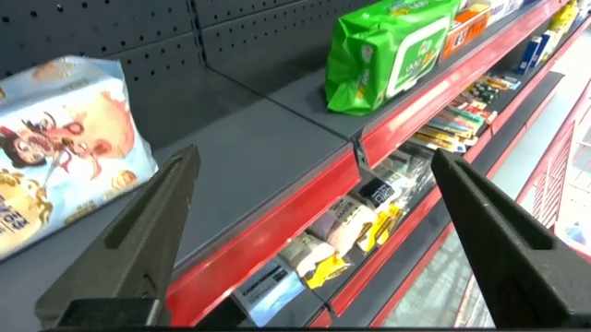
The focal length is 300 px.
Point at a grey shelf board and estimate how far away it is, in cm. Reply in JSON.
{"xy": [250, 158], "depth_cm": 32.1}
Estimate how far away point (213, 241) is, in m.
0.25
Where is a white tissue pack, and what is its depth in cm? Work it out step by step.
Position in the image: (55, 147)
Edge pixels: (26, 70), (80, 216)
Apparent span = √((80 - 26)² + (216 - 70)²) = 156 px
Real span ≈ 12.6 cm
Depth = focal length × real span / apparent span = 300 × 12.6 / 156 = 24.2 cm
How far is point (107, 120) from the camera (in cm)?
24.4
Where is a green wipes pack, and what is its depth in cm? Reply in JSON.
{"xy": [392, 46], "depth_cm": 30.9}
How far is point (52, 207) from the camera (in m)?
0.25
